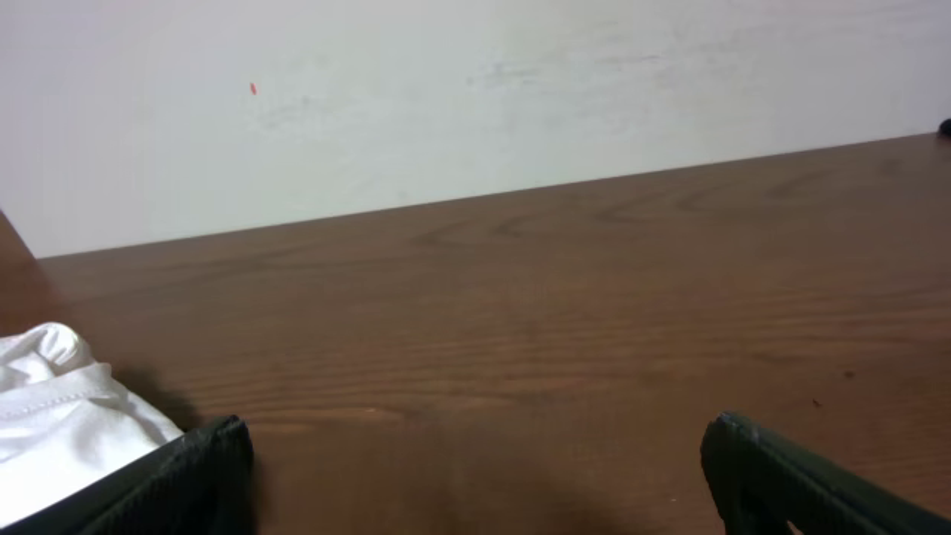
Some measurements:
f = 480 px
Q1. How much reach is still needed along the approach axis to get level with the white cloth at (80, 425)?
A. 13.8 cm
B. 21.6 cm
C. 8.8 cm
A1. C

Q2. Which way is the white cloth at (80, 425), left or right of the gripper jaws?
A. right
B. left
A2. B

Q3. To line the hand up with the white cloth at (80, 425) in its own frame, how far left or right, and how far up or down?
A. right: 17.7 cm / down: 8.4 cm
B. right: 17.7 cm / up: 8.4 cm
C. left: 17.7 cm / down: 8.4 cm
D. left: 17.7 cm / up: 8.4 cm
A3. C

